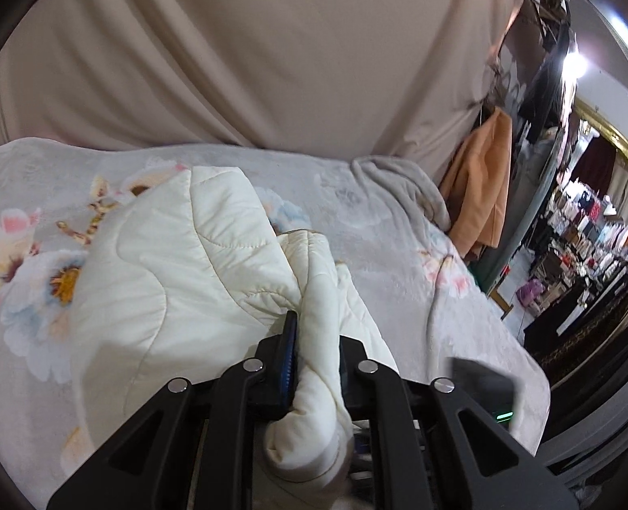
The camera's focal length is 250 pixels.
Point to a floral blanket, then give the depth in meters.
column 392, row 216, 0.596 meters
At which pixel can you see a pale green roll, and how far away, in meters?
I can't tell, because I don't see any pale green roll.
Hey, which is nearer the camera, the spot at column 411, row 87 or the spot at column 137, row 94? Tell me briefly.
The spot at column 137, row 94, by the look of it.
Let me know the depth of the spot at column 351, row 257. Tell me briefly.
0.454 meters from the camera.
